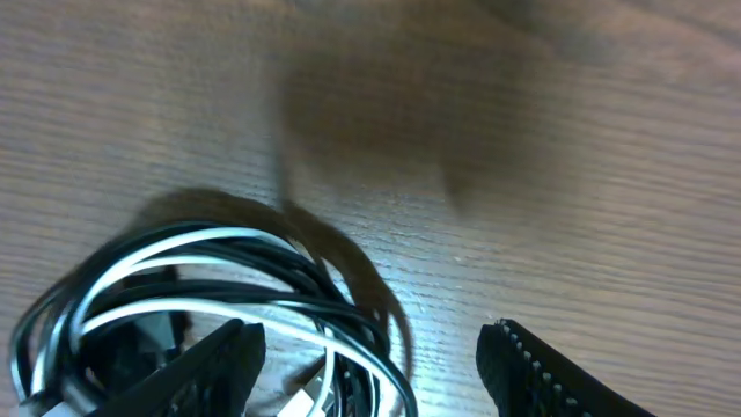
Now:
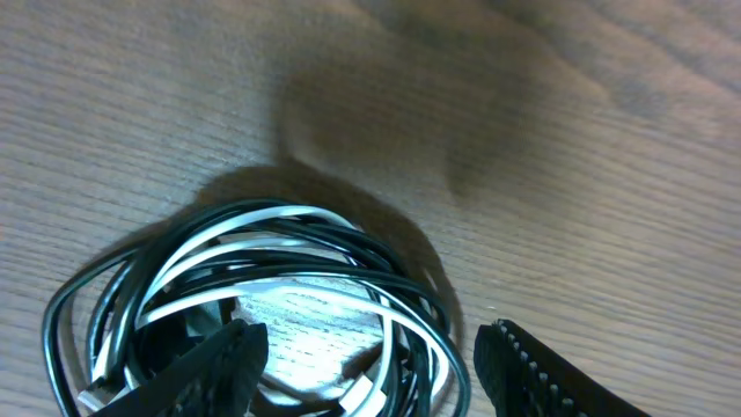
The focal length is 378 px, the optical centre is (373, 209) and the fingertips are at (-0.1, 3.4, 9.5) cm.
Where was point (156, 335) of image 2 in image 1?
[100, 348]
